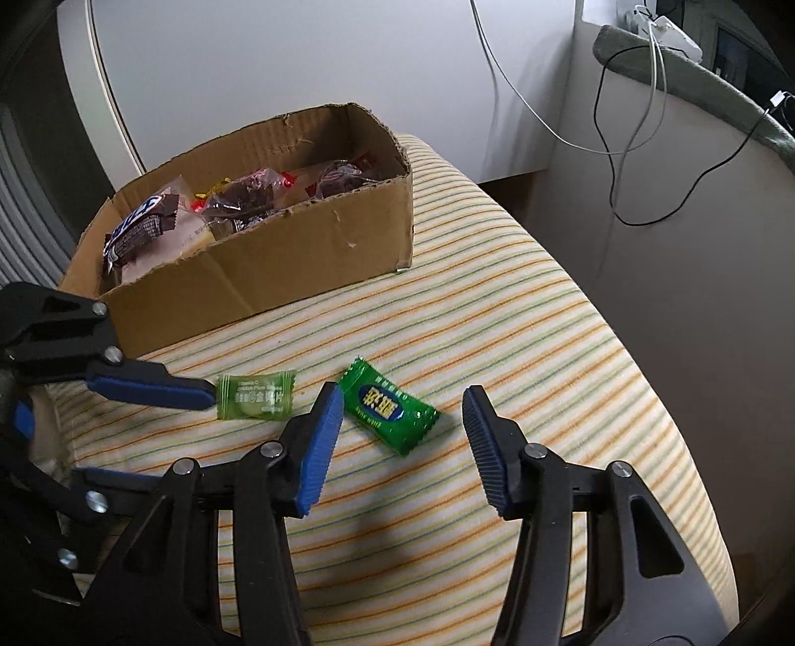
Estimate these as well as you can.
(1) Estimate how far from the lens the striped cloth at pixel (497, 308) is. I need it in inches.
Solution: 6.4 in
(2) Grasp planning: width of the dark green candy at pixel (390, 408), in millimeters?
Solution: 23 mm
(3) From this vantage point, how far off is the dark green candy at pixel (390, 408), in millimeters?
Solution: 129 mm
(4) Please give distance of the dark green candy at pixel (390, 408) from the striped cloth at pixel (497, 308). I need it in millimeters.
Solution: 79 mm
